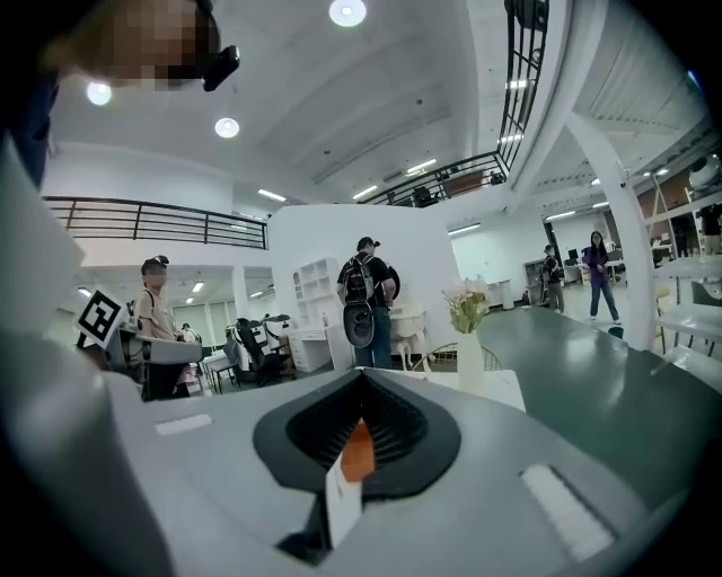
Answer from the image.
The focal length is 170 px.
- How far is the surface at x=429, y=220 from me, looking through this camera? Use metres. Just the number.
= 2.167
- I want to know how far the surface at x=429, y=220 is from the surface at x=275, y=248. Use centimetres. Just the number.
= 327.1
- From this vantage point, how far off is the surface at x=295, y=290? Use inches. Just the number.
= 124.4
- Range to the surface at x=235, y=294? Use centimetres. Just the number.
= 315.2
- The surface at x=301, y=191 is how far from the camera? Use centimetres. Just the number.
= 542.6
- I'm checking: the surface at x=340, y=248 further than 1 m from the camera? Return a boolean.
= True
